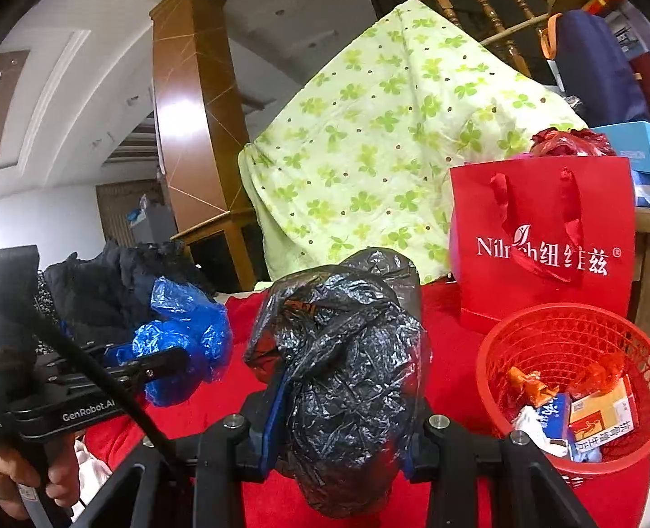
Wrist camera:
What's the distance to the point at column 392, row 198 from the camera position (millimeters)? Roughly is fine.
about 1144 mm
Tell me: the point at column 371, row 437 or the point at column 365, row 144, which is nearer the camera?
the point at column 371, row 437
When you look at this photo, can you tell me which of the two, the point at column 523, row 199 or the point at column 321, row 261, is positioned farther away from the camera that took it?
the point at column 321, row 261
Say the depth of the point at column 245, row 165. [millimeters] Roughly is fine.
about 1339 mm
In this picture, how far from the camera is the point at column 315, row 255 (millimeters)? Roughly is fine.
about 1146 mm
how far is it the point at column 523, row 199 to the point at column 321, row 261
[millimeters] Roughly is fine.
about 850 mm
